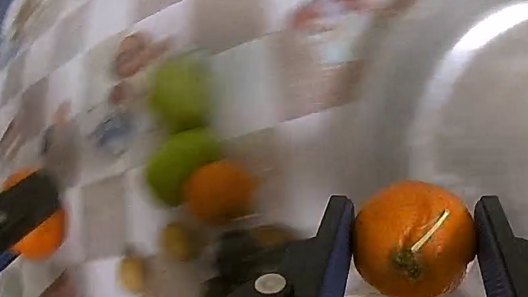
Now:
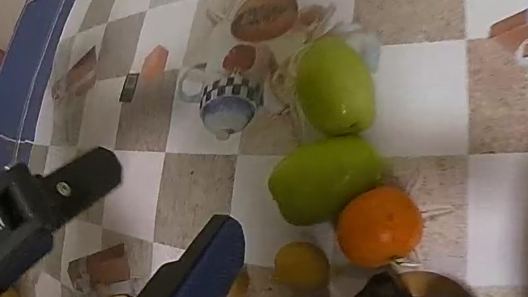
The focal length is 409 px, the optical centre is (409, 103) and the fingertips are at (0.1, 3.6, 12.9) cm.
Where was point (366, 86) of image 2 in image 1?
[195, 89]
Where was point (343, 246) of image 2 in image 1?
[198, 217]
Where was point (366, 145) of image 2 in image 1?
[207, 135]
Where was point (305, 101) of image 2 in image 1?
[161, 113]
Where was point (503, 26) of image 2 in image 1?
[296, 15]
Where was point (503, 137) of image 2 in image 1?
[304, 103]
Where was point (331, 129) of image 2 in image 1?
[176, 126]
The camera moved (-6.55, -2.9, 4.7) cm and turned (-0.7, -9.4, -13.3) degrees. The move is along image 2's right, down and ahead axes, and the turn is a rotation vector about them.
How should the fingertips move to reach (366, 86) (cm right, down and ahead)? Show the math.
Same point in image 1: (195, 89)
Lens distortion: too large to triangulate
Depth ≈ 19.0 cm
Right of the camera = (x − centre x) × depth ÷ focal length = (366 − 409) × 19.0 ÷ 409 = -2.0 cm
Down from the camera = (y − centre y) × depth ÷ focal length = (86 − 103) × 19.0 ÷ 409 = -0.8 cm
From the fingertips = (right, down, depth) − fingertips = (-2.0, -0.8, 19.0) − (0.1, 3.6, 12.9) = (-2.1, -4.4, 6.1) cm
Between the fingers? no
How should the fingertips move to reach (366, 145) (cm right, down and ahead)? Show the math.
Same point in image 1: (207, 135)
Lens distortion: too large to triangulate
Depth ≈ 18.2 cm
Right of the camera = (x − centre x) × depth ÷ focal length = (366 − 409) × 18.2 ÷ 409 = -1.9 cm
Down from the camera = (y − centre y) × depth ÷ focal length = (145 − 103) × 18.2 ÷ 409 = 1.9 cm
From the fingertips = (right, down, depth) − fingertips = (-1.9, 1.9, 18.2) − (0.1, 3.6, 12.9) = (-2.0, -1.7, 5.3) cm
Between the fingers? no
